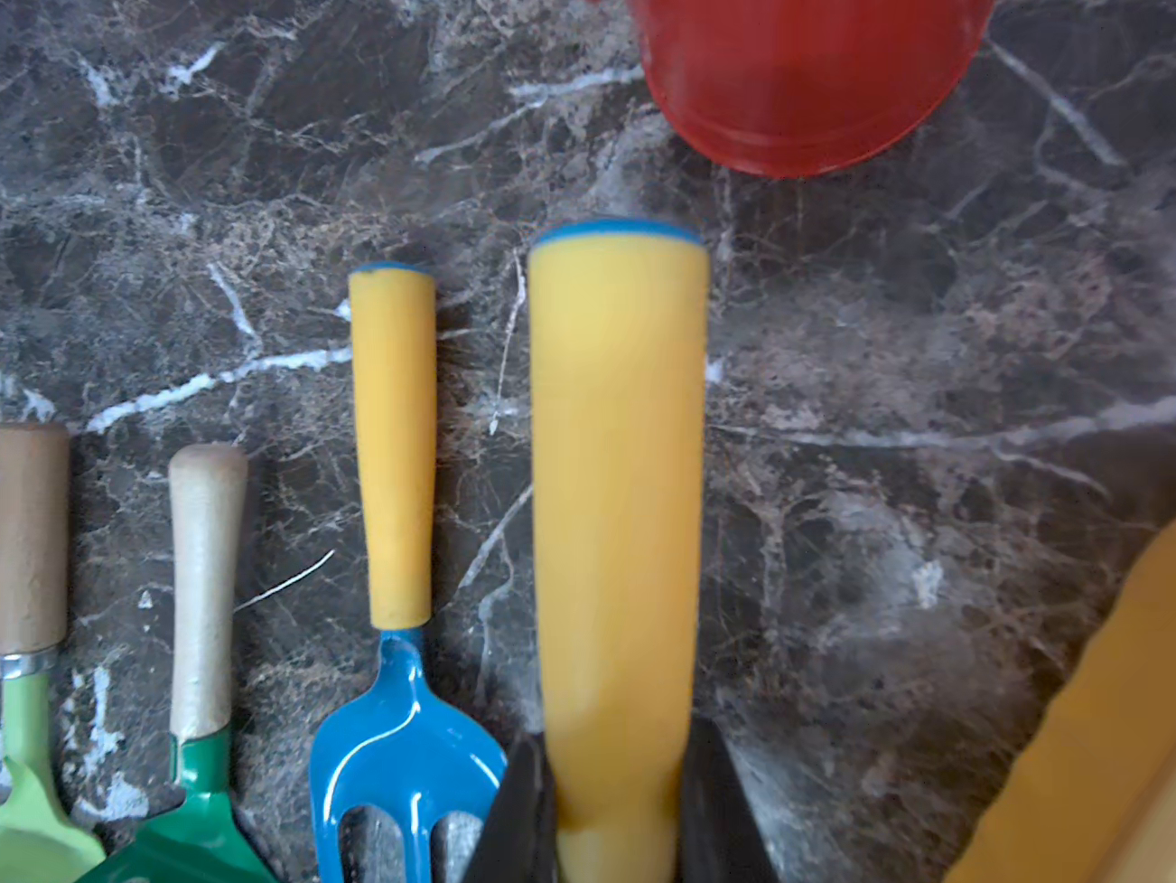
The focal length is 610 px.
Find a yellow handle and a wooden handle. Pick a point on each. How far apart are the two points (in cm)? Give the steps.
Yellow handle: pixel (391, 291), depth ~ 17.8 cm
Wooden handle: pixel (23, 449), depth ~ 22.2 cm
Gap across the image ~ 15.6 cm
Depth gap = 22.2 - 17.8 = 4.4 cm
Total distance = sqrt(gap across the image**2 + depth gap**2) = sqrt(15.6**2 + 4.4**2) = 16.2 cm
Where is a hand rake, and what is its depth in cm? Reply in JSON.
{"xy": [403, 757], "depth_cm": 18.6}
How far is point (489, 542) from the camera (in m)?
0.192
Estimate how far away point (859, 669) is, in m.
0.160
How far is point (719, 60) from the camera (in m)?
0.127
